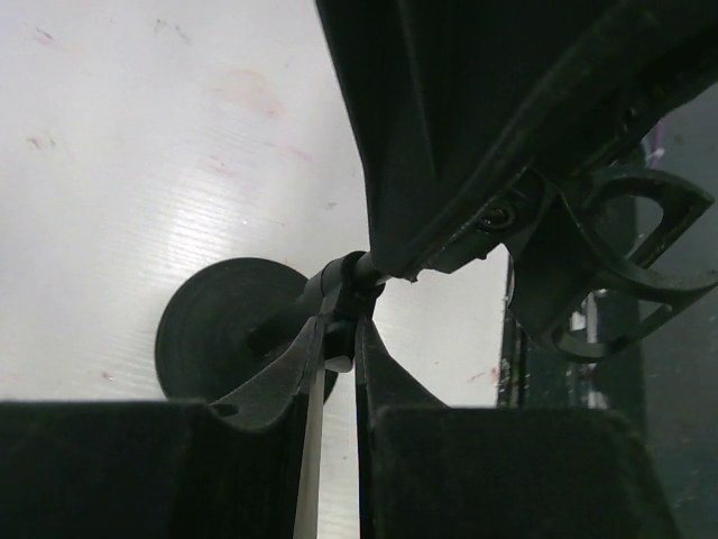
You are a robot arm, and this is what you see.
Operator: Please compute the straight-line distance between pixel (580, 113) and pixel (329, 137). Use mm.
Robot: Straight-line distance, pixel (580, 113) to pixel (329, 137): 306 millimetres.
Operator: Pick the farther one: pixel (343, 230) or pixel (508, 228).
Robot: Comparing how far pixel (343, 230) and pixel (508, 228) are from the camera, the farther is pixel (343, 230).
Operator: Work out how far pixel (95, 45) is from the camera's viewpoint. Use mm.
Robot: From the viewpoint of this photo, pixel (95, 45) is 314 millimetres away.
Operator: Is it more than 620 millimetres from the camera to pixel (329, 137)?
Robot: No
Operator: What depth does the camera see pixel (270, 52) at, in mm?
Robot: The estimated depth of pixel (270, 52) from the camera is 364 millimetres.
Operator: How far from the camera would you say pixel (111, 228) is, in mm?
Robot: The distance between the lens and pixel (111, 228) is 280 millimetres.
